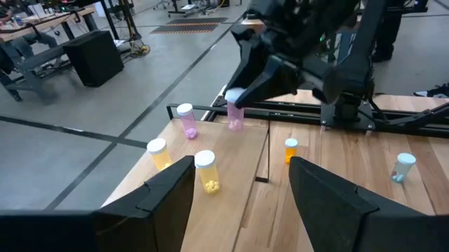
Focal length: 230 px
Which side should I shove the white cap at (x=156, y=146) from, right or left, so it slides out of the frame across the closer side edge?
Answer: right
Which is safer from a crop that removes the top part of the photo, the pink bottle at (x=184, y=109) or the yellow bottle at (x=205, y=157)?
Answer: the yellow bottle
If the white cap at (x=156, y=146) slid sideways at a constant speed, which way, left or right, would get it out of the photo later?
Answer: right
